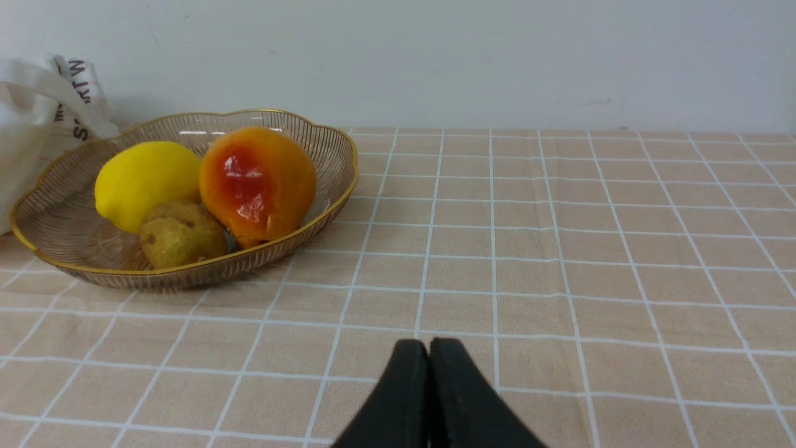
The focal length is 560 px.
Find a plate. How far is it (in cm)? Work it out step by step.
Position in the image: (56, 218)
Endpoints: (13, 208), (353, 192)
Apparent size = √((353 − 13)² + (208 − 192)²) = 340 px
Physical size ≈ 24.1 cm
Distance from the camera = focal length × physical size / apparent size = 560 × 24.1 / 340 = 39.7 cm
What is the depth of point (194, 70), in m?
0.587
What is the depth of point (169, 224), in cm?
37.1
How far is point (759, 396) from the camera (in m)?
0.299
